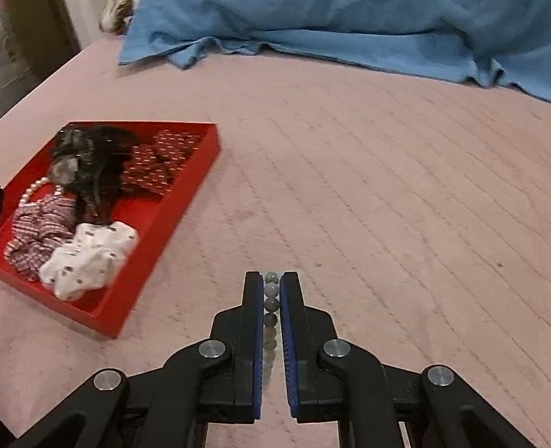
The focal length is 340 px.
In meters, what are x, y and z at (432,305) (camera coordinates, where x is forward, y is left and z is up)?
(0.223, -0.115, -0.062)

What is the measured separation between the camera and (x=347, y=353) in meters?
0.081

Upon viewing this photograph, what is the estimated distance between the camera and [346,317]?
0.226 m

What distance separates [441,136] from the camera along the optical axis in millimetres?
348

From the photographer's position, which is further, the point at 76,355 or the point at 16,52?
the point at 16,52

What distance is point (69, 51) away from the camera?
3.278ft

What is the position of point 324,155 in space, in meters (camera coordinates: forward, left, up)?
(0.346, -0.052, 0.071)

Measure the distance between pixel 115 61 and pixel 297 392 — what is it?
0.766 meters

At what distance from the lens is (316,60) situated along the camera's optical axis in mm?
512

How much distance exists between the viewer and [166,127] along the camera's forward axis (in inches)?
14.14

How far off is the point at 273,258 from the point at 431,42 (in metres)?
0.461

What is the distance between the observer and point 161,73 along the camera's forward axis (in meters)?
0.539

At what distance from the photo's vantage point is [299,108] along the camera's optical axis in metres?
0.410

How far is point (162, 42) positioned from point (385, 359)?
67.8 centimetres

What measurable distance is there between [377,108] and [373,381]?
38.8 centimetres

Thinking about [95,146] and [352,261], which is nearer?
[352,261]

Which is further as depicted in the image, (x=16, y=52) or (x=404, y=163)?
(x=16, y=52)
